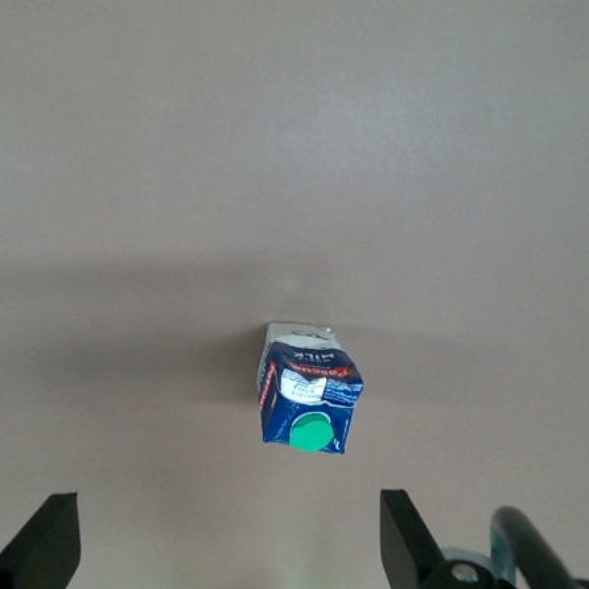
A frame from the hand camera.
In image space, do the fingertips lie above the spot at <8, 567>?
Yes.
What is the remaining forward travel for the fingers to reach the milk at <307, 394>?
The milk at <307, 394>: 221 millimetres.
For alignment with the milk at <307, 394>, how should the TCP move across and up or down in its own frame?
You'd move 46 millimetres right and 27 millimetres down.
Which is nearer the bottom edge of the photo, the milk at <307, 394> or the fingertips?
The fingertips are closer to the bottom edge than the milk at <307, 394>.
